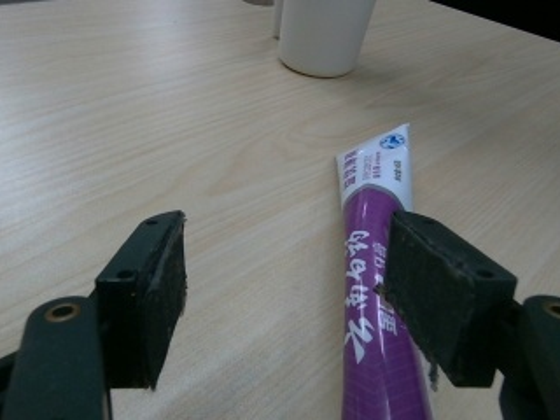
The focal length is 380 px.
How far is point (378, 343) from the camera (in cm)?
11.4
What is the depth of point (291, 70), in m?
0.324
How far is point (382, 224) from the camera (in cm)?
15.1
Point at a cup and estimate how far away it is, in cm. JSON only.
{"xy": [322, 34], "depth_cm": 29.5}
